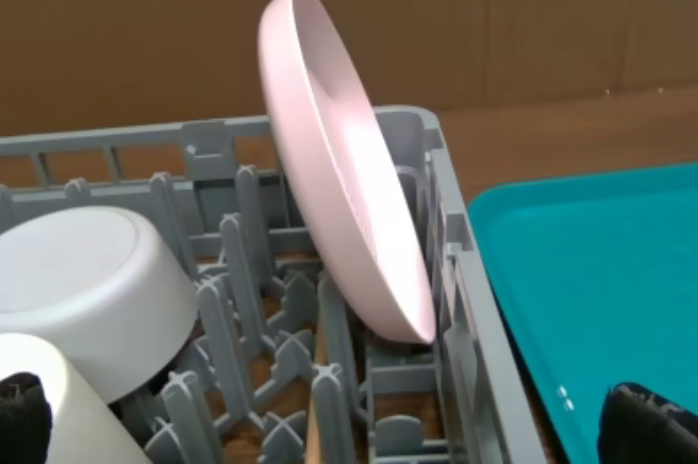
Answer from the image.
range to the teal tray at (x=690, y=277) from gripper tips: 34.0 cm
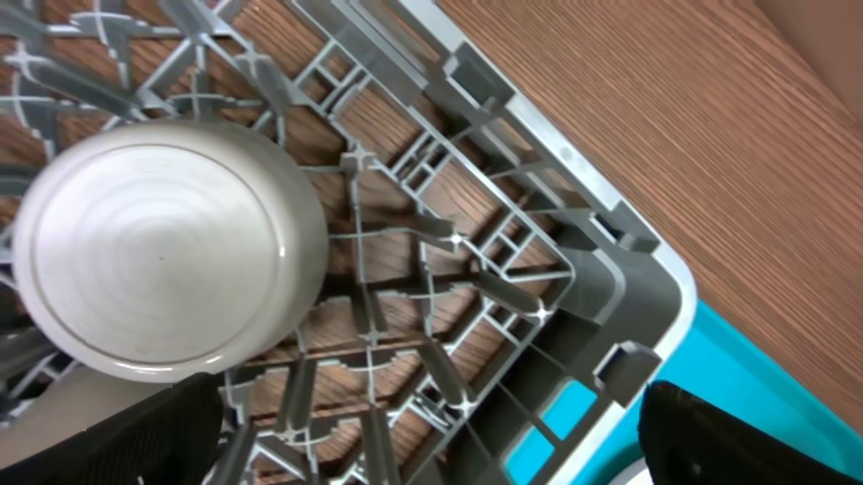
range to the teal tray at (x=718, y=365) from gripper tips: 32.9 cm
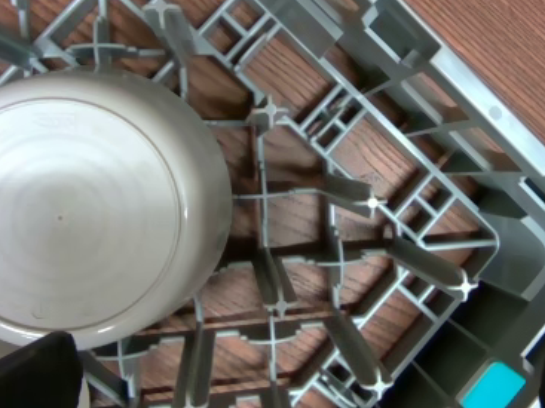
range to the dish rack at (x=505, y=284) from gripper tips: 19.7 cm
